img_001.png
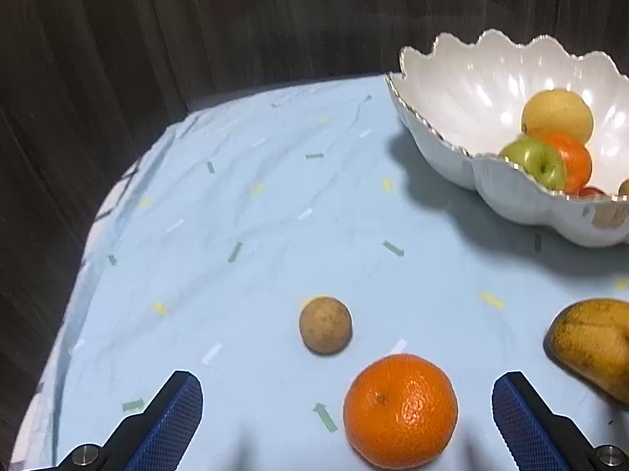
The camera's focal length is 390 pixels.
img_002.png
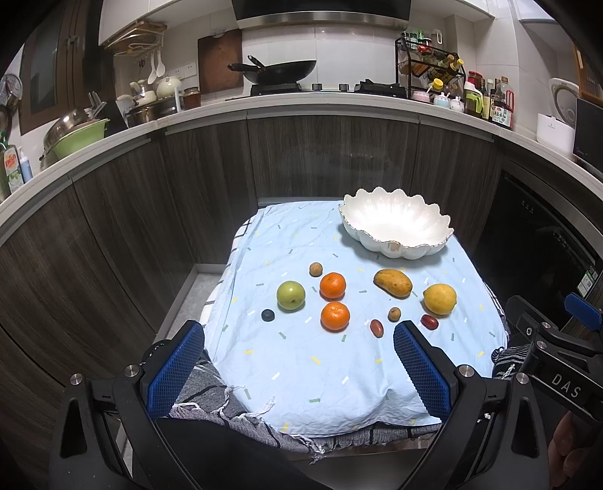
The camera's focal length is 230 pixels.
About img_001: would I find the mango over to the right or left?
Right
